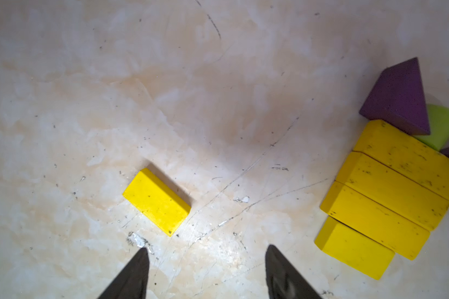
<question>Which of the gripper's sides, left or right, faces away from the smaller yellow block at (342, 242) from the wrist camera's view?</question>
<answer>Left</answer>
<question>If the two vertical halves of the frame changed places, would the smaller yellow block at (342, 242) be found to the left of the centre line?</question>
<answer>Yes</answer>
